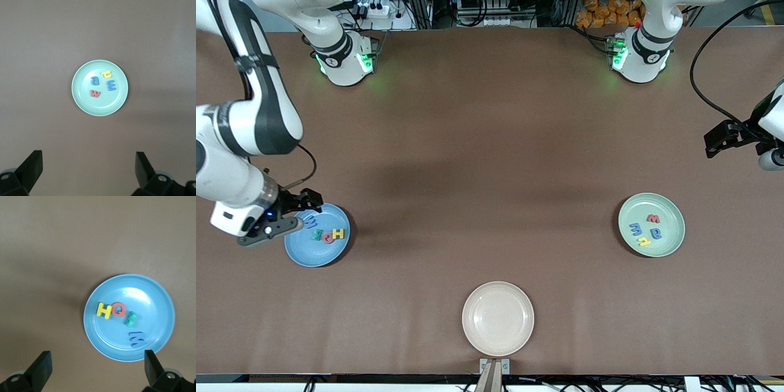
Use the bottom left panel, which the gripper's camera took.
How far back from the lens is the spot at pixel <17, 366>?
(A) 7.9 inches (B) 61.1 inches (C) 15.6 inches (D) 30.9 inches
C
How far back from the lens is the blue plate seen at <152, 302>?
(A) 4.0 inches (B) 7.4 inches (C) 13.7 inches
C
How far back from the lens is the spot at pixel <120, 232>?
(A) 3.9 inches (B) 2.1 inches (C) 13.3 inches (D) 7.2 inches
C
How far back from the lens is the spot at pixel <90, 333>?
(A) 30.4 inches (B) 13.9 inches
B
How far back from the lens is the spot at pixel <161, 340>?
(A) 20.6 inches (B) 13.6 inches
B
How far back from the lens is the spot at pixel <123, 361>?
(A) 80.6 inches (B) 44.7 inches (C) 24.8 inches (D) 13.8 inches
D
